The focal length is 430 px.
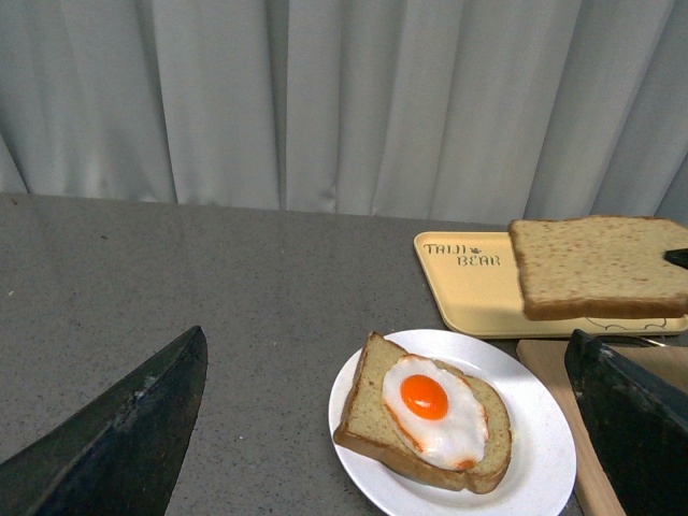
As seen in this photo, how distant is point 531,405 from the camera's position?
38.7cm

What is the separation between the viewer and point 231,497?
0.322 m

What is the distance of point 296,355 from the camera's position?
451 mm

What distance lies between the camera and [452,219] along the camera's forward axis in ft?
2.407

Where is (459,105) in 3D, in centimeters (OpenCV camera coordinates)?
(16.9, -23.1, 62.4)

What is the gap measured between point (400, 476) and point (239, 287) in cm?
31.0

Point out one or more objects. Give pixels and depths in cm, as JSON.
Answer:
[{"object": "plate", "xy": [538, 453], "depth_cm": 35.1}]

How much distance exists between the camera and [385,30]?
0.572 meters

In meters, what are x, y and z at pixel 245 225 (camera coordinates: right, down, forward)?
(-0.157, -0.062, 0.690)

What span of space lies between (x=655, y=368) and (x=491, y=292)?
19.2cm

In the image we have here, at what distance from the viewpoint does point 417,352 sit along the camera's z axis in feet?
1.418

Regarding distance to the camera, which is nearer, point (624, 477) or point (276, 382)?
point (624, 477)

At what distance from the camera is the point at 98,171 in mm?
705

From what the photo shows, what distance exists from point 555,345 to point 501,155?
319 millimetres

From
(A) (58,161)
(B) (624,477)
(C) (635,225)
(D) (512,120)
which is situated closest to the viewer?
(B) (624,477)

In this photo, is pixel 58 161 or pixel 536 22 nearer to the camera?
pixel 536 22

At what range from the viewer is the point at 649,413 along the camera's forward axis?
0.074 m

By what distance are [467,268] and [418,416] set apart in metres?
0.317
